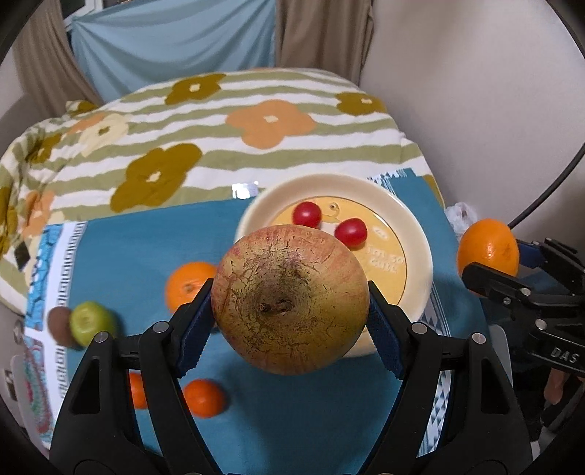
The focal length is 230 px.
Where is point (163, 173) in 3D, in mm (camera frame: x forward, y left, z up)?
(533, 345, 137)

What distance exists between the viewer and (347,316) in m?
0.078

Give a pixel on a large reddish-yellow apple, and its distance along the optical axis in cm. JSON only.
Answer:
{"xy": [290, 299], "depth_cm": 7.8}

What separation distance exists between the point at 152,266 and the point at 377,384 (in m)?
0.263

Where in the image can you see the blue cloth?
(292, 420)

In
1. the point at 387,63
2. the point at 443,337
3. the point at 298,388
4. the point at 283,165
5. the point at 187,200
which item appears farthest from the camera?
the point at 387,63

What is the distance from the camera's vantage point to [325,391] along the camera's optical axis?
0.158 meters

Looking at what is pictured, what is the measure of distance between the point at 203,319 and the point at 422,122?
1.021m

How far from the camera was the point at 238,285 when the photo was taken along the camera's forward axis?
0.081 m

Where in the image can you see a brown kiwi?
[59,325]

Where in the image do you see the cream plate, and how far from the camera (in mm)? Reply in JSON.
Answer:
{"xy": [417, 234], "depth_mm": 222}

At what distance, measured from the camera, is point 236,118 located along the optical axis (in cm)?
67.3

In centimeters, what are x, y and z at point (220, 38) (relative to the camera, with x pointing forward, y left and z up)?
(93.0, 40.9, 108.2)

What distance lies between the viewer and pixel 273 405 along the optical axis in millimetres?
149

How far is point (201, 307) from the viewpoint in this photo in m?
0.085

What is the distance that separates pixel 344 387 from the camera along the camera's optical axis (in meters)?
0.161

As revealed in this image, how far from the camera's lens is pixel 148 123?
2.228 feet

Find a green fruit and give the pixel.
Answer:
(89, 322)

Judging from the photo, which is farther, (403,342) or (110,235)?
(110,235)

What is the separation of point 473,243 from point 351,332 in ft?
0.347

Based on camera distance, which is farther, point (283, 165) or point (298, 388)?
point (283, 165)

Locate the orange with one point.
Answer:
(488, 246)

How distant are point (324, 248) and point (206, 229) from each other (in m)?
0.194
